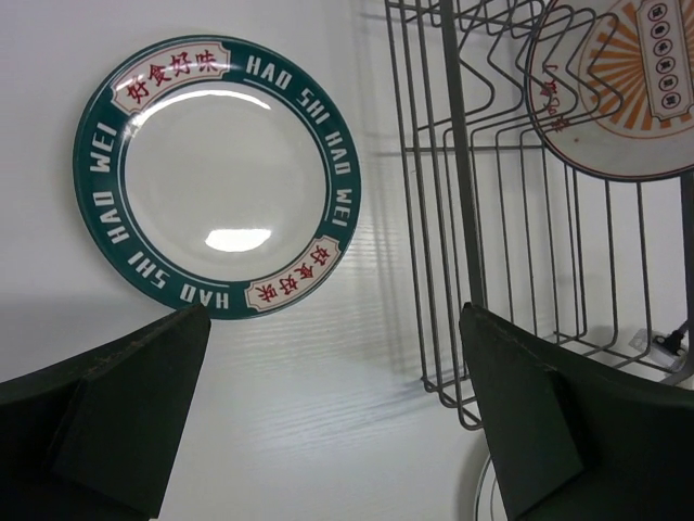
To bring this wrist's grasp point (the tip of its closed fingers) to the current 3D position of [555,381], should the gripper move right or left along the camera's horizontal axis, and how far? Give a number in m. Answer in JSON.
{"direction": "right", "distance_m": 0.046}

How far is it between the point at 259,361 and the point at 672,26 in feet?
1.257

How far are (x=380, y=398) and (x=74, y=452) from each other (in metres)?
0.285

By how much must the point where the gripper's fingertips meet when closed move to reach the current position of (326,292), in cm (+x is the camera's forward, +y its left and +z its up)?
(16.9, 1.1, -0.5)

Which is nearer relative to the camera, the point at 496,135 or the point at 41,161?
the point at 41,161

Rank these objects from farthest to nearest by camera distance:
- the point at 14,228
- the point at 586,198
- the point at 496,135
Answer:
1. the point at 586,198
2. the point at 496,135
3. the point at 14,228

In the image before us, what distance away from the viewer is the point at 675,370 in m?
0.402

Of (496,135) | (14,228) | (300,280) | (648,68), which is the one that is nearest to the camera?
(14,228)

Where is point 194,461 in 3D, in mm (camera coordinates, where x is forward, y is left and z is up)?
(276, 102, -131)

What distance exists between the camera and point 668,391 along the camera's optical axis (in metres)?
0.071

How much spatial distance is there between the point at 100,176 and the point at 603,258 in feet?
1.602

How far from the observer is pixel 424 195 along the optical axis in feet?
1.172

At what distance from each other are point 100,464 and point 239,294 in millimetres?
198

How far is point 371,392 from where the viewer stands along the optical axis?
33.7cm

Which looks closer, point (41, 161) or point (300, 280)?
point (41, 161)

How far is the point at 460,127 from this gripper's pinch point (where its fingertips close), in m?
0.146

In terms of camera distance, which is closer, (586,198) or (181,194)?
(181,194)

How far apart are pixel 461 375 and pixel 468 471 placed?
9.2cm

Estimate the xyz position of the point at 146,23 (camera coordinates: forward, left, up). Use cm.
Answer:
(25.8, 12.5, 14.6)

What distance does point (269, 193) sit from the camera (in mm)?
295

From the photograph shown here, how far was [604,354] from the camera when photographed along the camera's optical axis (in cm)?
47.2

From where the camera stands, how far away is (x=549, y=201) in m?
0.428

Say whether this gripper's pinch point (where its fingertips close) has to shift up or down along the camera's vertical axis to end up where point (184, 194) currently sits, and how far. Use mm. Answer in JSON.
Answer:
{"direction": "up", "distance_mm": 61}

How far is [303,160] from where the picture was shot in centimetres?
30.6

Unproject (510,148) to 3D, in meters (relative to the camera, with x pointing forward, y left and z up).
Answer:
(0.398, -0.150, 0.106)

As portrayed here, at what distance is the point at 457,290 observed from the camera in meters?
0.373

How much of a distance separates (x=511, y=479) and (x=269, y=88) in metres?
0.272
